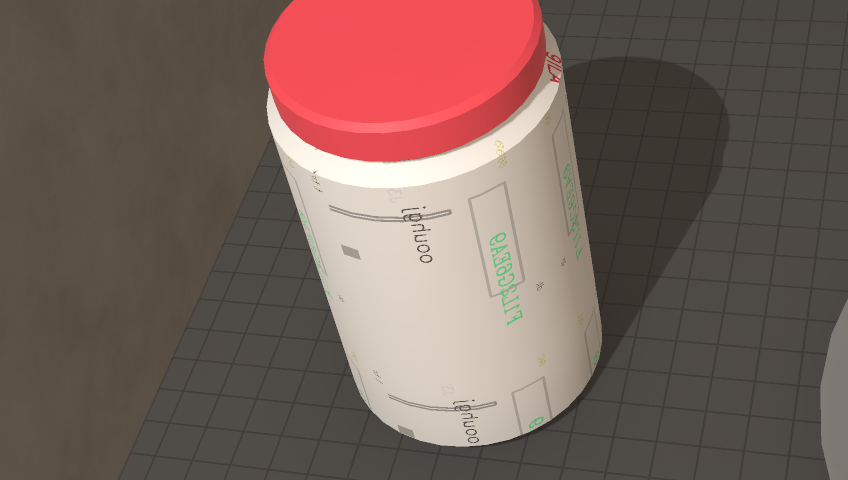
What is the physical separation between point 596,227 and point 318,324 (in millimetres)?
111

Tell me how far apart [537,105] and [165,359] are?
0.402 metres

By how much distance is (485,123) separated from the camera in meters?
0.455

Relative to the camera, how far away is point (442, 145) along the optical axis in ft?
1.488

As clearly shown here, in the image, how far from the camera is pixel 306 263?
24.74 inches

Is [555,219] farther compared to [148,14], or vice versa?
[148,14]

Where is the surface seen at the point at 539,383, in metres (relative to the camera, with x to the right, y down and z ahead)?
(0.038, 0.047, 0.534)

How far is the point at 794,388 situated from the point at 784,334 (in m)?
0.024

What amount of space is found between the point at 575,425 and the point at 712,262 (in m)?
0.086

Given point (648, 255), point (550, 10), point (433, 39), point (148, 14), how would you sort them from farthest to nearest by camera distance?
1. point (148, 14)
2. point (550, 10)
3. point (648, 255)
4. point (433, 39)

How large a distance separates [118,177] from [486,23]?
1.100 ft

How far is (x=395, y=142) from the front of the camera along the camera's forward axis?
0.451m

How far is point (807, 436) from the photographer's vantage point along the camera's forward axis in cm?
53.4

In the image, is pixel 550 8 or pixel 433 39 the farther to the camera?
pixel 550 8

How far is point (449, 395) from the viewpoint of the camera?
52.8 centimetres

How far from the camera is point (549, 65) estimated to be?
1.569 ft

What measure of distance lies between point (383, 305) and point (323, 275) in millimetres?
29

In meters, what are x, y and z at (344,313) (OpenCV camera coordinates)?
(-0.026, 0.024, 0.524)

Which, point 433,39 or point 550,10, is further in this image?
point 550,10

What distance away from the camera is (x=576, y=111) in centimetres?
66.0

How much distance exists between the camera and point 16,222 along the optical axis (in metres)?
0.680

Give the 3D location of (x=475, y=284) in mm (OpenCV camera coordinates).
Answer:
(15, 13, 491)

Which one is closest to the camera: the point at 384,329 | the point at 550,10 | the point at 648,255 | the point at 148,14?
the point at 384,329
